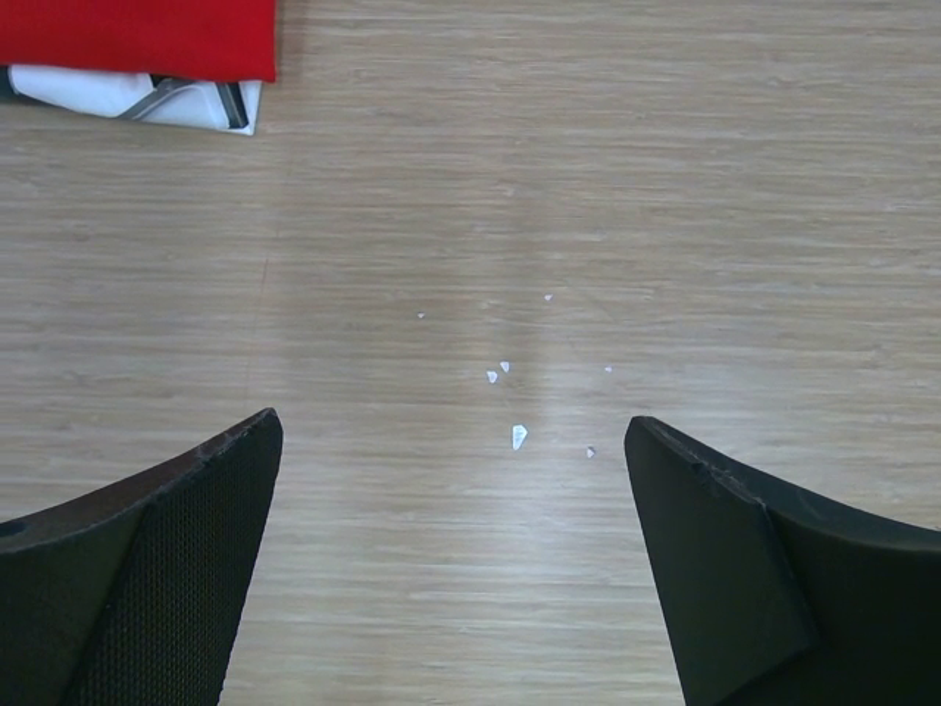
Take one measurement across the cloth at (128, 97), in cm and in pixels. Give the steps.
True span ≈ 2.6 cm
Edges: (127, 118), (131, 74)
Span in pixels = √((131 - 127)² + (118 - 74)²) = 44 px
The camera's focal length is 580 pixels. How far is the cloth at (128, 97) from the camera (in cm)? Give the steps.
Depth = focal length · true span / span in pixels = 580 · 2.6 / 44 = 34.3 cm
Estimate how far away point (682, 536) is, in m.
0.12
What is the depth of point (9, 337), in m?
0.37
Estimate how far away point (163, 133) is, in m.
0.37
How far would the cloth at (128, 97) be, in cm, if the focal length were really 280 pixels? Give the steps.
Depth = focal length · true span / span in pixels = 280 · 2.6 / 44 = 16.5 cm
